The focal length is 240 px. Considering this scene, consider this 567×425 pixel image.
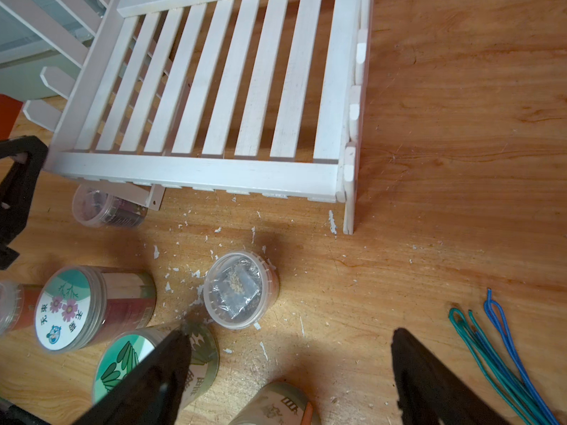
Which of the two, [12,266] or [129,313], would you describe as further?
[12,266]

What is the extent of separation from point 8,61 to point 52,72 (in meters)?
0.347

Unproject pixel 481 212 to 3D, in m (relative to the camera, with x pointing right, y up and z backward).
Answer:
(0.206, 0.000, -0.244)

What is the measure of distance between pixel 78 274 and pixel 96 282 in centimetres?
2.3

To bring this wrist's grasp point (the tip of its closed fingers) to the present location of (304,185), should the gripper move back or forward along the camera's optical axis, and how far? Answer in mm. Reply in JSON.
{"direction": "forward", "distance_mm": 62}

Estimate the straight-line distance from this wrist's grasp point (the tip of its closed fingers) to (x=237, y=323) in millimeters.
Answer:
146

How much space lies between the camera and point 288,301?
0.280 metres

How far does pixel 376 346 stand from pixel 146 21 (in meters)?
0.422

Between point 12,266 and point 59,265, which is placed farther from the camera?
point 12,266

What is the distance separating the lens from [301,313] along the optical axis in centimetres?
27.3

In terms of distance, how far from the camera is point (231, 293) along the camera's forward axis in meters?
0.239

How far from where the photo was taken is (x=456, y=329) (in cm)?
22.2

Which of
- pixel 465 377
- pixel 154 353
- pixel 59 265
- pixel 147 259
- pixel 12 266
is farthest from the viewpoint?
pixel 12 266

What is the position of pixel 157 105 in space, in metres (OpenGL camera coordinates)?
(-0.146, 0.116, -0.277)

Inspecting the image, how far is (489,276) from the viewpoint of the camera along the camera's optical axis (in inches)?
9.01

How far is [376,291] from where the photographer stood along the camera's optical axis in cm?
25.5

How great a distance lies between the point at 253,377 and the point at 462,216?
281 millimetres

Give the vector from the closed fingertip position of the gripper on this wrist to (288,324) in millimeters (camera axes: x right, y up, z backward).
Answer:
(3, -70, -177)

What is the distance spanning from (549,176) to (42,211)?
2.460 feet

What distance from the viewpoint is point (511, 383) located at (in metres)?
0.201

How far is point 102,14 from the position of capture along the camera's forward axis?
13.80 inches

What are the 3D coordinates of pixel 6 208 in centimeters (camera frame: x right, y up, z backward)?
(-22.2, 0.3, -19.4)

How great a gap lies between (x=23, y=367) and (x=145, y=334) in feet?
1.036

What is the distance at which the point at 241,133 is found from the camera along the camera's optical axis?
0.194 metres

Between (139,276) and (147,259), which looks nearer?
(139,276)

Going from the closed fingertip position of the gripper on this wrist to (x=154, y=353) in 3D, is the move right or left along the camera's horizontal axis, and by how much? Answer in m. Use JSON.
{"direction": "left", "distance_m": 0.045}

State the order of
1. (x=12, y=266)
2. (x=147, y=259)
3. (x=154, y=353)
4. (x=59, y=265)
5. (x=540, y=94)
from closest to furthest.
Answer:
(x=154, y=353), (x=540, y=94), (x=147, y=259), (x=59, y=265), (x=12, y=266)
